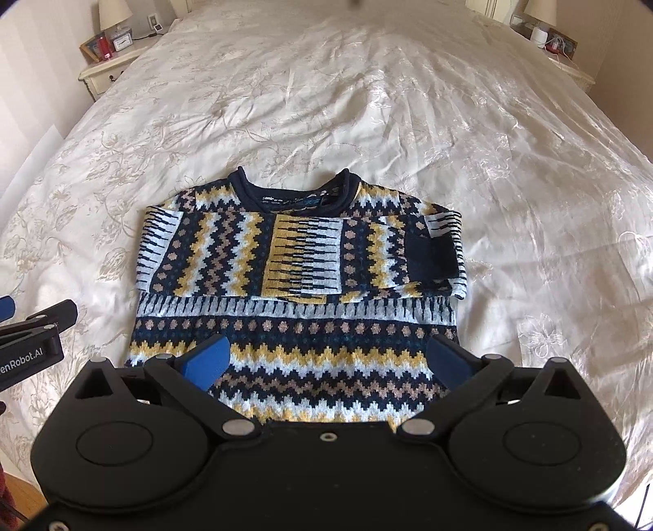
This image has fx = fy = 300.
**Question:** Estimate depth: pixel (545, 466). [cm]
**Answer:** That's 3.6 centimetres.

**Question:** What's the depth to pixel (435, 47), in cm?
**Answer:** Somewhere near 74.5 centimetres.

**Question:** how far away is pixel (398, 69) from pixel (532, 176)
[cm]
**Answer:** 44.5 centimetres or so.

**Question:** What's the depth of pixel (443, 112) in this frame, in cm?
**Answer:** About 53.9 centimetres from the camera.

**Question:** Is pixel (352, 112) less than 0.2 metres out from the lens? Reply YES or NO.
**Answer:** NO

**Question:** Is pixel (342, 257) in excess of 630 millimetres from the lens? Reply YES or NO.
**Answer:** NO

